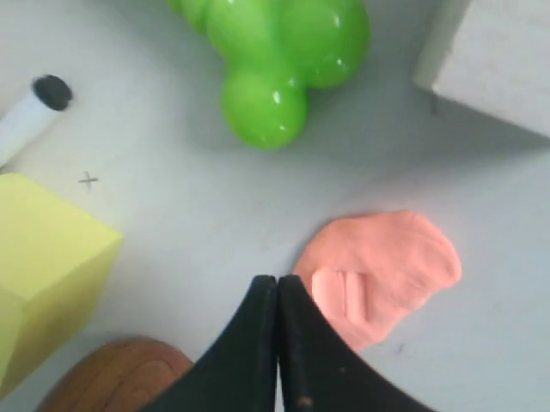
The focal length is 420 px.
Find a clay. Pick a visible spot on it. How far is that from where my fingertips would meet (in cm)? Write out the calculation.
Where the fingertips would meet: pixel (279, 308), depth ~ 12.0 cm
Clay: pixel (369, 269), depth ~ 16.7 cm
Ahead = object depth - fingertip depth = 16.7 - 12.0 = 4.7 cm
Right of the fingertips ~ 3.6 cm
Down from the fingertips ~ -0.2 cm
Distance = sqrt(ahead**2 + right**2 + down**2) = sqrt(4.7**2 + 3.6**2 + (-0.2)**2) = 5.9 cm
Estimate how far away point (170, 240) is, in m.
0.198
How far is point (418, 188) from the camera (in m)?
0.164
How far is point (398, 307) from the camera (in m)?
0.166
